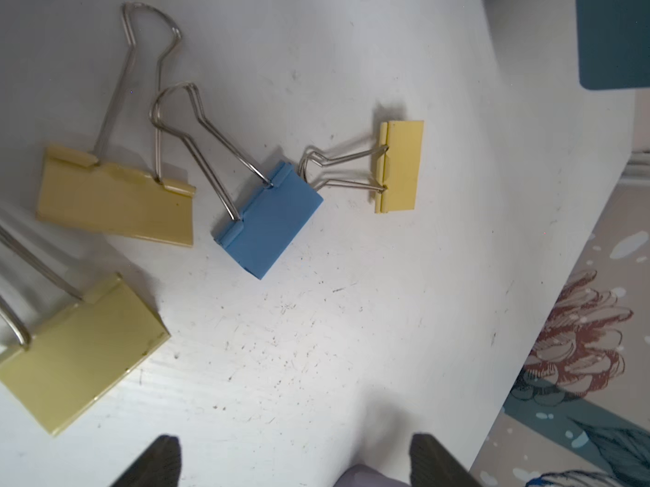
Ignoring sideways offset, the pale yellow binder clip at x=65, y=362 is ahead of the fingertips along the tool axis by 2.4cm.
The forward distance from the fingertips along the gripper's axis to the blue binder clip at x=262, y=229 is 8.1cm.
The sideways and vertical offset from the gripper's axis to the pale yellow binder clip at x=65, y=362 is 8.3cm to the left and 0.9cm up.
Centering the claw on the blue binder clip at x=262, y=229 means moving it 1.6cm to the left and 3.6cm up.
